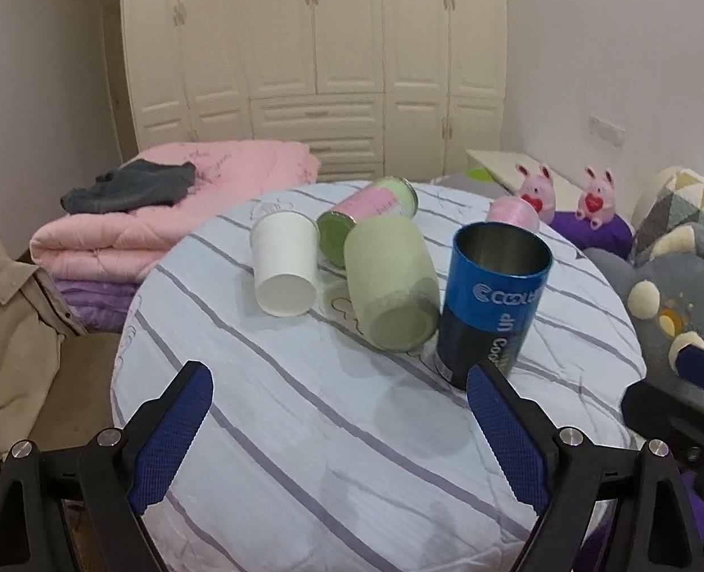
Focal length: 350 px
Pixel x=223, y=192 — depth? 0.990 m.
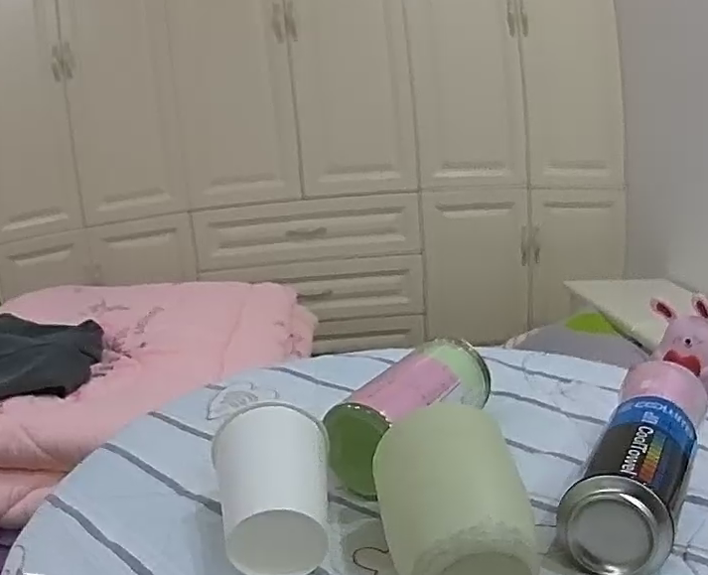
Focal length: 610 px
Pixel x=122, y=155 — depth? 1.994 m.
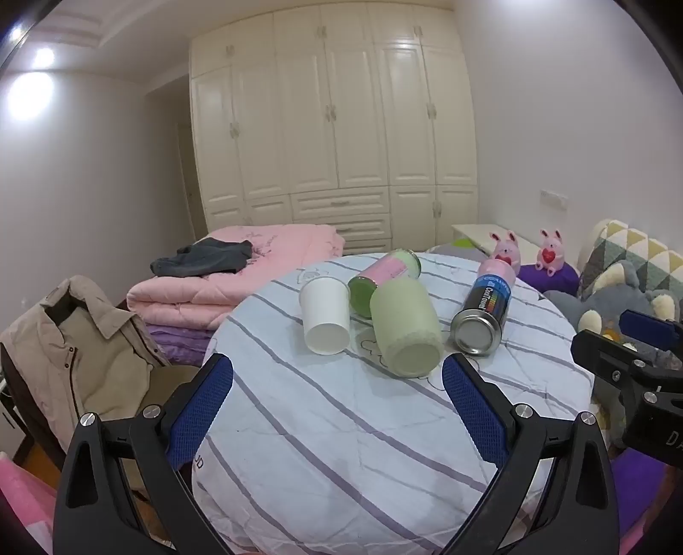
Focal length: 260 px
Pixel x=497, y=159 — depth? 1.487 m.
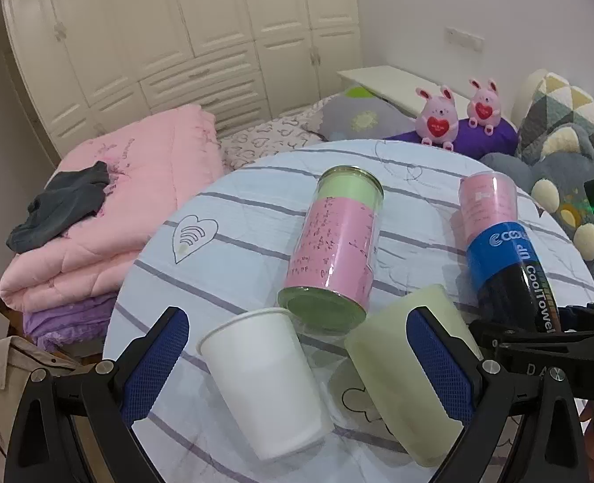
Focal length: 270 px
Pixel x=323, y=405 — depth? 0.142 m.
